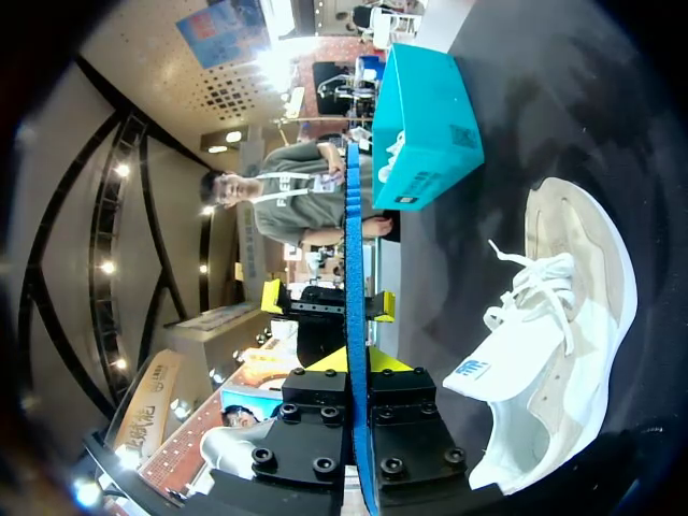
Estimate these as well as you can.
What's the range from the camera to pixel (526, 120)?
Estimated at 19 cm.
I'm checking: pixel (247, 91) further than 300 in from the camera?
Nope
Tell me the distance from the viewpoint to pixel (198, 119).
Depth: 410 cm.
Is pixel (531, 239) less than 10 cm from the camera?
Nope
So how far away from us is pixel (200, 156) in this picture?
It's 497 cm away.
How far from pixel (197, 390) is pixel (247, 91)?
Just about 709 cm.
